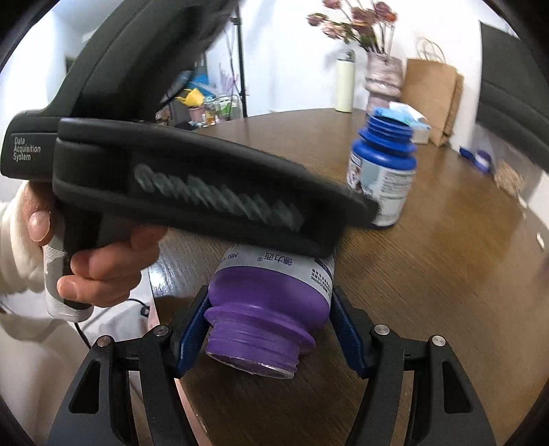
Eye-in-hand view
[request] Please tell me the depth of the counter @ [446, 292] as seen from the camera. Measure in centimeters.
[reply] approximately 12.7 centimeters
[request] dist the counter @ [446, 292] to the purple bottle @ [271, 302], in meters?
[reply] approximately 0.158 meters
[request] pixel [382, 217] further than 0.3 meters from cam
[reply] no
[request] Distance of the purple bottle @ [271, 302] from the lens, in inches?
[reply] approximately 3.0 inches
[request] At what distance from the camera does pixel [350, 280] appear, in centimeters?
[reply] approximately 14.6 centimeters
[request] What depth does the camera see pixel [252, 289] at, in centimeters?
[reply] approximately 8.0 centimeters
